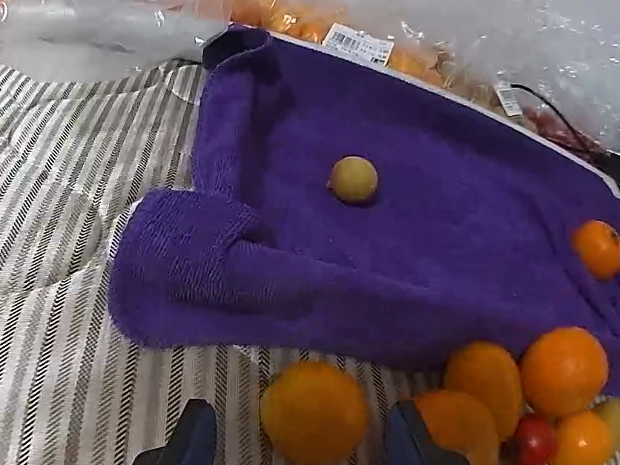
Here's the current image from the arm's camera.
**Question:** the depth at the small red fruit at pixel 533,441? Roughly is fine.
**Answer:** Close to 16 cm.

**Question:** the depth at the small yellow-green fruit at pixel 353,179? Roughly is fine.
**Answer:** Close to 22 cm.

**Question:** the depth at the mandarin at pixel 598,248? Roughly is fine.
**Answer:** Close to 26 cm.

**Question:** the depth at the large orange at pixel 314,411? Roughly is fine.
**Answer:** Close to 13 cm.

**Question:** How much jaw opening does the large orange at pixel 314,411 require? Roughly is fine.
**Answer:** About 3 cm, judging by the image.

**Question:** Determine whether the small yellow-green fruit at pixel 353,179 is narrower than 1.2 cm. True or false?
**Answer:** false

